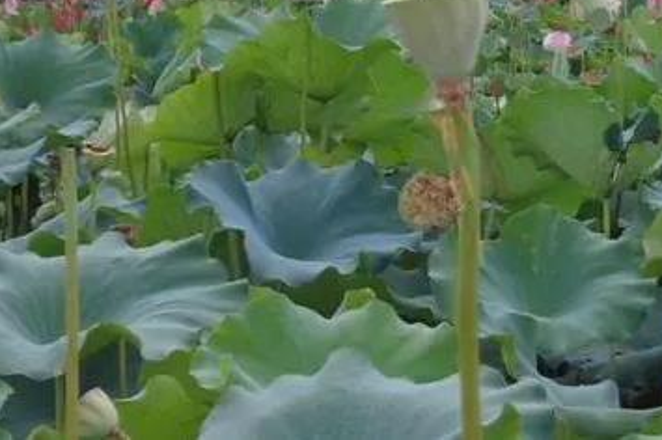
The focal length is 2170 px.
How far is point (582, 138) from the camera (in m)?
3.782
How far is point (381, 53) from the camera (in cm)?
427.4
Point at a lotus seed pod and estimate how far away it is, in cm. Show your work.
Pixel: (442, 27)
Edge pixels: (403, 43), (487, 8)
Size in the image = sqrt((487 - 403)**2 + (43 - 8)**2) = 91 px
Actual size ~ 8.2 cm
Distance from the camera = focal length * actual size / size in the image = 2170 * 8.2 / 91 = 195.5 cm
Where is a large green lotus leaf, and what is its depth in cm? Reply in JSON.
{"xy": [107, 302], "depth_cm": 312.3}
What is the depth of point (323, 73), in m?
4.266
